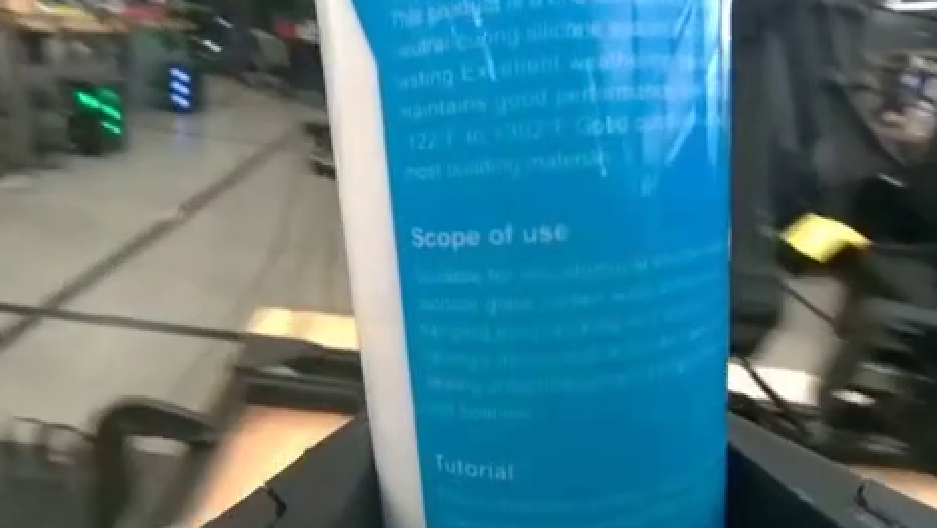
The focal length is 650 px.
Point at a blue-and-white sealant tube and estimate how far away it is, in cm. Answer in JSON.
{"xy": [528, 53], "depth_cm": 6.6}
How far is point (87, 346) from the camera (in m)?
2.090
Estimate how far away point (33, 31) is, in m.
3.394
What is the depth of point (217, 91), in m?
4.728
